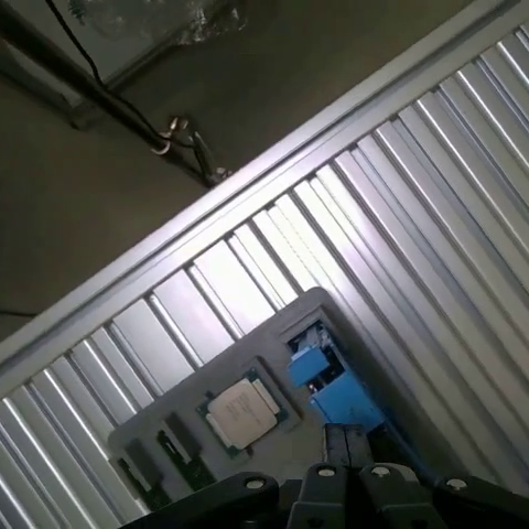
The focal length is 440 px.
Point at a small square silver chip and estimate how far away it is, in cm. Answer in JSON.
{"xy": [245, 413], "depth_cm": 31.2}
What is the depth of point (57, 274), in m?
1.186
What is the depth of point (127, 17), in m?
1.080
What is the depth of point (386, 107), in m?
0.339
